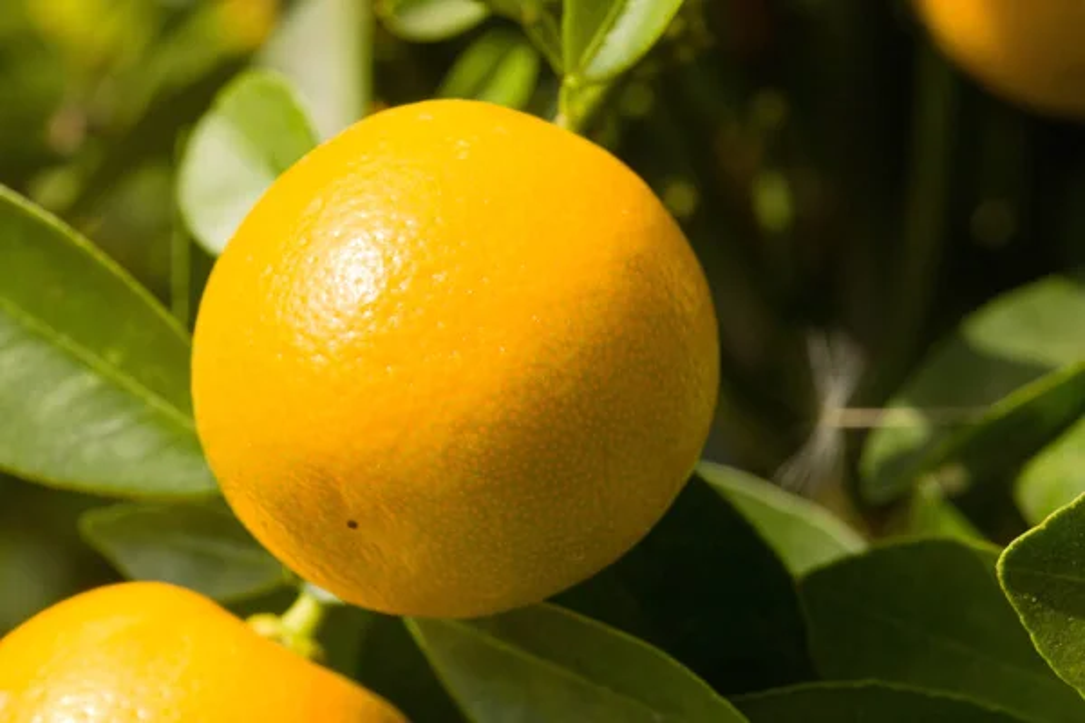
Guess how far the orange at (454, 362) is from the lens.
18.5cm
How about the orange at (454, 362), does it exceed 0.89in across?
yes
